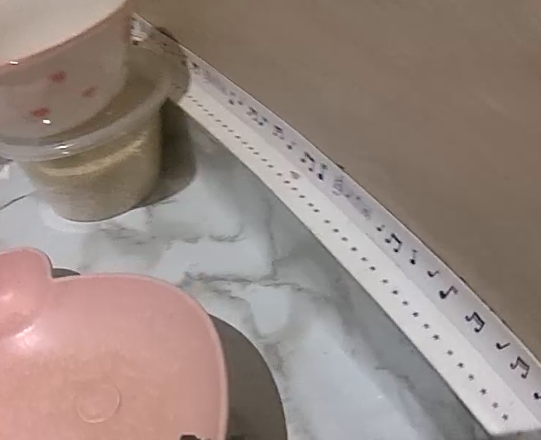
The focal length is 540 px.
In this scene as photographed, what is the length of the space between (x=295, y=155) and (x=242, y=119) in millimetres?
45

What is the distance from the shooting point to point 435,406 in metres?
0.201

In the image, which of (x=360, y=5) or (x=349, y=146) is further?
(x=349, y=146)

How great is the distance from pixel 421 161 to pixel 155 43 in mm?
211

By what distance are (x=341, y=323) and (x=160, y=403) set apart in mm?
104

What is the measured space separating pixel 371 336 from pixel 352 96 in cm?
10.1

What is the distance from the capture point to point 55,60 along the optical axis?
0.225 meters

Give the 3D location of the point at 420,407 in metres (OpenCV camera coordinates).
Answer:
(0.065, 0.076, 0.214)

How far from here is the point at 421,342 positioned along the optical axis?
0.190m

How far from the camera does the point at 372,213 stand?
0.218 meters

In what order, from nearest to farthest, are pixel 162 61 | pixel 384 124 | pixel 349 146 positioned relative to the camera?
pixel 384 124
pixel 349 146
pixel 162 61

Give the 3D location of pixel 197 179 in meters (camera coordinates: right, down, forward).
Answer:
(-0.044, -0.025, 0.334)

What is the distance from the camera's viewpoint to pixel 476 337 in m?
0.181

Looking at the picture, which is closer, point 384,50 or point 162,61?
point 384,50

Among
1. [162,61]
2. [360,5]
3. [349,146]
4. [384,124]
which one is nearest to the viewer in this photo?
[360,5]

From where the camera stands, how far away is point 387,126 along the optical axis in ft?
0.609

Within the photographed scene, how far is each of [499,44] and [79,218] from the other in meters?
0.262

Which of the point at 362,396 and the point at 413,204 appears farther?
the point at 362,396

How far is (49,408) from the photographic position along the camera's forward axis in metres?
0.184

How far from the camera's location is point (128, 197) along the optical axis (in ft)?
1.040

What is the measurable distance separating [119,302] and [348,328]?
106 millimetres

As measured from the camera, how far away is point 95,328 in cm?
19.9

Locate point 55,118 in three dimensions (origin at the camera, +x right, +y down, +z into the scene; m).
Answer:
(-0.104, -0.053, 0.252)
